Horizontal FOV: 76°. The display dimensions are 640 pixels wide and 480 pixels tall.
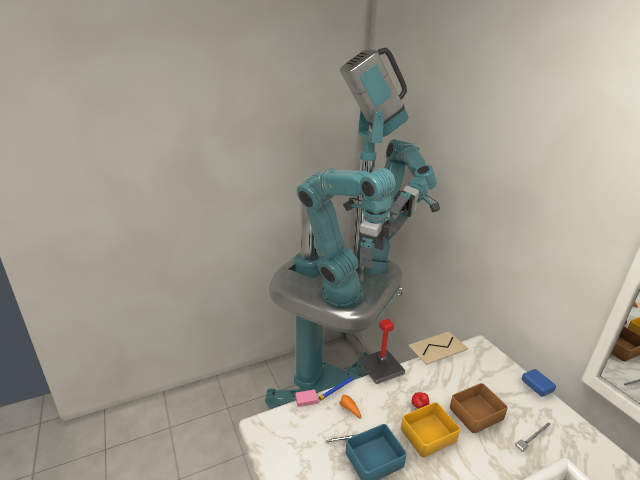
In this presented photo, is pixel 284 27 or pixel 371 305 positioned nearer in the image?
pixel 371 305

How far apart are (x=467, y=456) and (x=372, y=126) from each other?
0.997 meters

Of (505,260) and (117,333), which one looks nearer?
(505,260)

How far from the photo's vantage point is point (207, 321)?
225.6 cm

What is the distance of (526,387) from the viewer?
1.264 meters

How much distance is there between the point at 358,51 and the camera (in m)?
1.972

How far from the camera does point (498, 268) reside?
1.496 meters

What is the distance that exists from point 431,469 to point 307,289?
30.81 inches

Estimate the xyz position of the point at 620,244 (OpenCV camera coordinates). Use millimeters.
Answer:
(802, 12, 1102)

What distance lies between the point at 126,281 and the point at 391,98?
1462mm

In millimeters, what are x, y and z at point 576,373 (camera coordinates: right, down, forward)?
(800, 416, 1286)

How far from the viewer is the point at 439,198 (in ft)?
5.630

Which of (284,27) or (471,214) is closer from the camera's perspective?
(471,214)

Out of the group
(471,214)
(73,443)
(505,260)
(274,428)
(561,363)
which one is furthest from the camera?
(73,443)

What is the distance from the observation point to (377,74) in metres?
1.293

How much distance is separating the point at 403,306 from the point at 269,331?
0.847 metres

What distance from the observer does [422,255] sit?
188.7 cm

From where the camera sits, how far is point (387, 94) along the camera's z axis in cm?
133.1

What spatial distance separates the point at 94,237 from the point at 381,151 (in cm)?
138.0

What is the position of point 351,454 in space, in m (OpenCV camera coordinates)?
(0.077, 0.525, 1.009)

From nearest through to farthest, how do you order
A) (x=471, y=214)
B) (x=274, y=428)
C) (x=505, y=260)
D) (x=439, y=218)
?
1. (x=274, y=428)
2. (x=505, y=260)
3. (x=471, y=214)
4. (x=439, y=218)

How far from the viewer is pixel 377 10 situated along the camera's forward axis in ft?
6.140

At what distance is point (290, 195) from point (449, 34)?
103.3 centimetres
